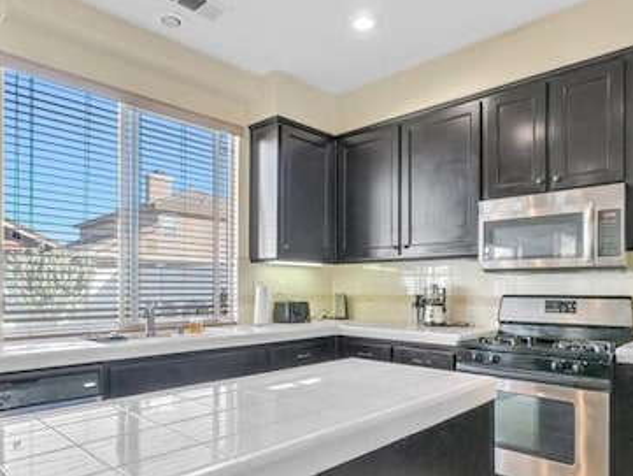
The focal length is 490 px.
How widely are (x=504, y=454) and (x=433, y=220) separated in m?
1.54

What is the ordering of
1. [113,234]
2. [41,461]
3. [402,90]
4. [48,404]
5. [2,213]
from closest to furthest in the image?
[41,461]
[48,404]
[2,213]
[113,234]
[402,90]

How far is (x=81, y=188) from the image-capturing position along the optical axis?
2.98 m

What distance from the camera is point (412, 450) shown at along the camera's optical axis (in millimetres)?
1049

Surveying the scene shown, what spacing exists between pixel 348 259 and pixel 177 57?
1842mm

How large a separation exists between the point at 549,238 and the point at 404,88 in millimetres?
1614

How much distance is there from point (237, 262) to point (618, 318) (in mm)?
2541

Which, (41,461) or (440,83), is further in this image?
(440,83)

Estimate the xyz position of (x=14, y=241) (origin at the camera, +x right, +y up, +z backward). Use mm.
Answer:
(-1602, -31, -2667)

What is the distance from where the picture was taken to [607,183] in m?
2.53

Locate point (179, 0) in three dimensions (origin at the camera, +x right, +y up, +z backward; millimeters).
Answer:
(-746, 1291, -2835)

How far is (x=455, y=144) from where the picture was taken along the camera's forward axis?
3249 mm

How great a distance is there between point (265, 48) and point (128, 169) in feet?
3.94

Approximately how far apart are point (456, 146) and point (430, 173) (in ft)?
0.82

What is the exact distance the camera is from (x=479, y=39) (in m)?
3.19

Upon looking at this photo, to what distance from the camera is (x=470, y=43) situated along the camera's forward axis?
3238 mm

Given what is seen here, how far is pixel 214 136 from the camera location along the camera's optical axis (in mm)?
3724

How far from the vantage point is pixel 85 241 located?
2.97m

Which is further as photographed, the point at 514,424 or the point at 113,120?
the point at 113,120

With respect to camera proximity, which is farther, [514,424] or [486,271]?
[486,271]

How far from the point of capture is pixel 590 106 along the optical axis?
2.64 m

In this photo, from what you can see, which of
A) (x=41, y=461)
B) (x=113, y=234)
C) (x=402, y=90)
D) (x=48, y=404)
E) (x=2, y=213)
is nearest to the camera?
(x=41, y=461)

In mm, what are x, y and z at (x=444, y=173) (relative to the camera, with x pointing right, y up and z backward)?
(869, 425, -3289)
